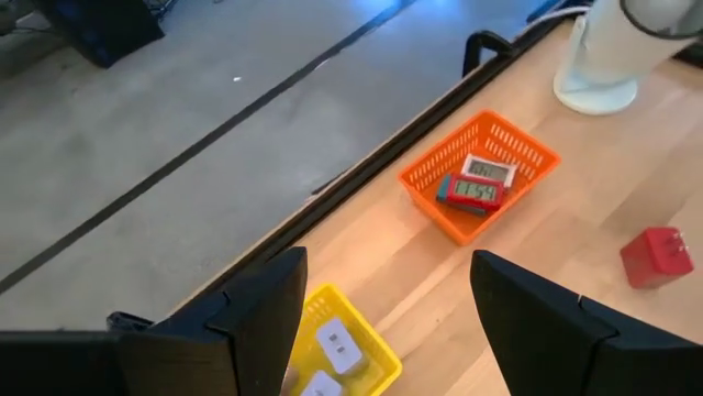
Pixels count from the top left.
Which one is less deep in the scene, the red block @ (655, 256) or the red clock @ (472, 191)?
red block
the depth at the display @ (481, 168)? I need it in centimetres. Leave out the unit.
45.4
How far off is the orange tray @ (487, 138) from whoever took this picture? I need it in centimetres. Leave out the unit.
46.8
